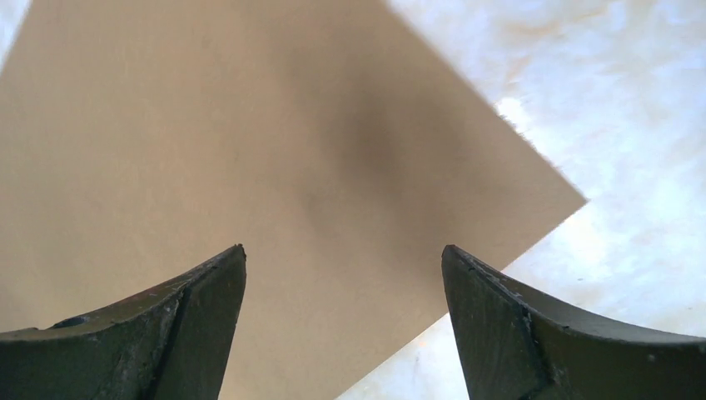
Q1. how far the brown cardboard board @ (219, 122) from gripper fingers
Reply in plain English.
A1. Estimated at 4.5 inches.

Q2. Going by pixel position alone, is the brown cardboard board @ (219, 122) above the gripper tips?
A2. Yes.

